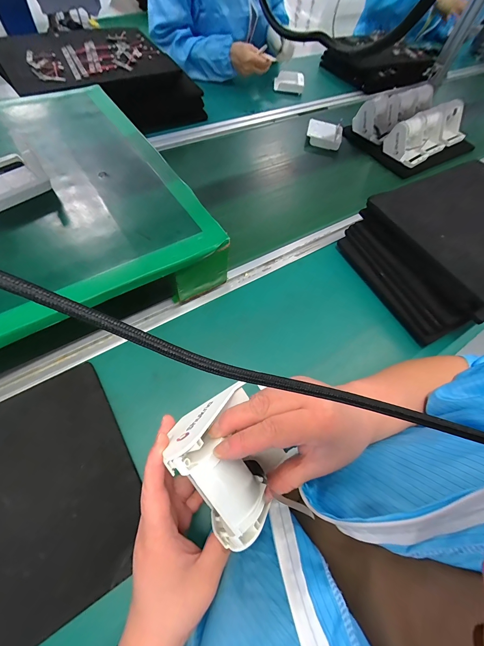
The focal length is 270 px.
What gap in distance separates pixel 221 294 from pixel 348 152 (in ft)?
2.035

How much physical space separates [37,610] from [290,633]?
26.0cm

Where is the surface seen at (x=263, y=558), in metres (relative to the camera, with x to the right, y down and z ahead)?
(0.017, 0.187, 0.216)

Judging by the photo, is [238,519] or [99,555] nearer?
[238,519]

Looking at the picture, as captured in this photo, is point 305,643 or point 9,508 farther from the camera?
point 9,508

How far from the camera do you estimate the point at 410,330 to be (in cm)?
47.6

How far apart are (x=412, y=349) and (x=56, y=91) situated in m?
0.844

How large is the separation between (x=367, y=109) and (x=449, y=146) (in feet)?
0.937

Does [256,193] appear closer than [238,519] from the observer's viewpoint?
No

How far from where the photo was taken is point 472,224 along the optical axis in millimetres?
483

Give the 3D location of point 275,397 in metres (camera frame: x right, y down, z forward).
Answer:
(0.026, 0.057, 0.208)

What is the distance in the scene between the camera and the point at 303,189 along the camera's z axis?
0.682 metres

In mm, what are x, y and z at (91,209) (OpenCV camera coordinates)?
(-226, -170, 409)

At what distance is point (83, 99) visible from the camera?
53.9 centimetres

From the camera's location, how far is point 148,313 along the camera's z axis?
45.6cm

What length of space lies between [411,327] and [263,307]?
0.258 m

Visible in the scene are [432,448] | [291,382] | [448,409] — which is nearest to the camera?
[291,382]

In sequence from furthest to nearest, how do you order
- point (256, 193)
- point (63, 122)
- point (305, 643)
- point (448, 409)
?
point (256, 193) → point (63, 122) → point (448, 409) → point (305, 643)

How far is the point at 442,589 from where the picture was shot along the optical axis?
0.507 ft

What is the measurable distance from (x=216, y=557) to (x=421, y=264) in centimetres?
49.1

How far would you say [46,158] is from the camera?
438 mm

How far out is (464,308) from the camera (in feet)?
1.394

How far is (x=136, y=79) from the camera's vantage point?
60.8 cm
